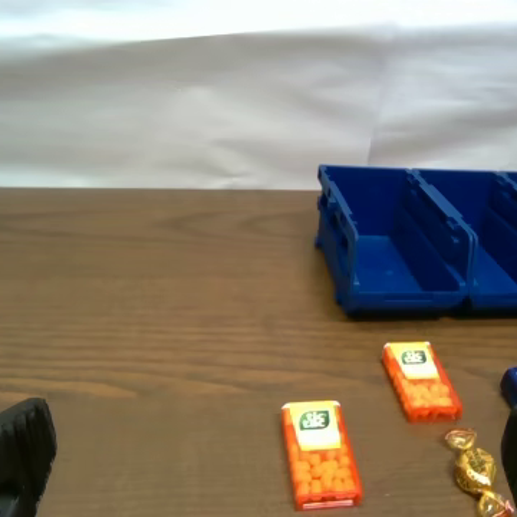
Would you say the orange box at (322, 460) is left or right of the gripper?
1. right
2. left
1

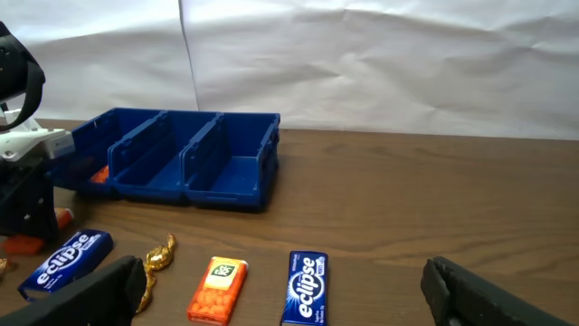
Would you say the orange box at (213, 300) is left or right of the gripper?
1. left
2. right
1

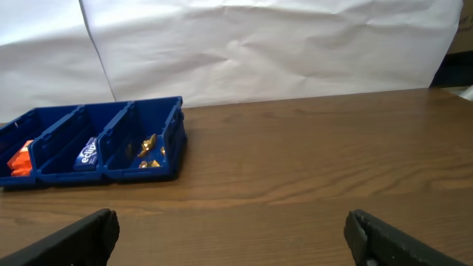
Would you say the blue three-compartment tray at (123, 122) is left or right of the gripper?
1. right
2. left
2

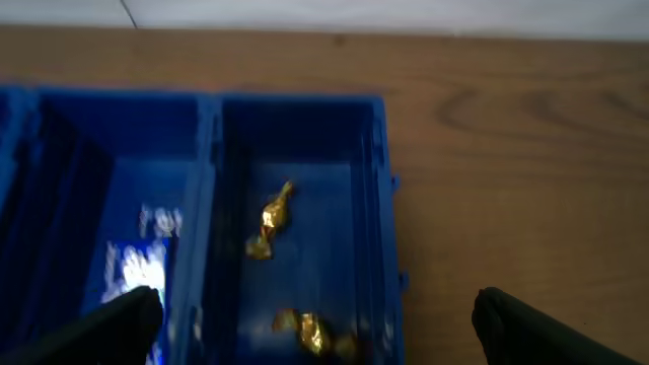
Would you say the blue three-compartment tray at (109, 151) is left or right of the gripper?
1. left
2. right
1

